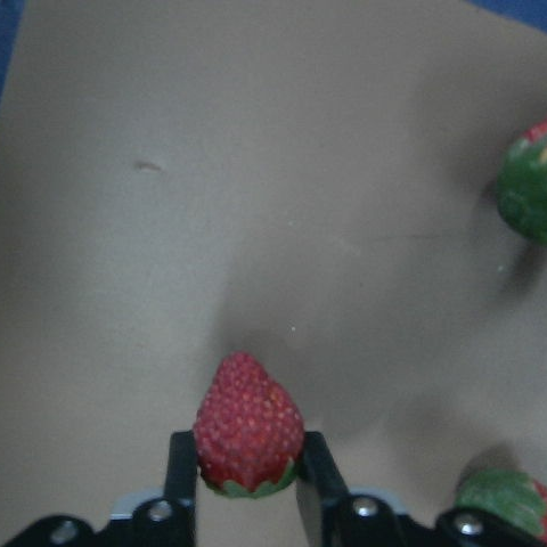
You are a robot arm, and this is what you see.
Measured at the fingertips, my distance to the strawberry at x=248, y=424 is thirty millimetres.
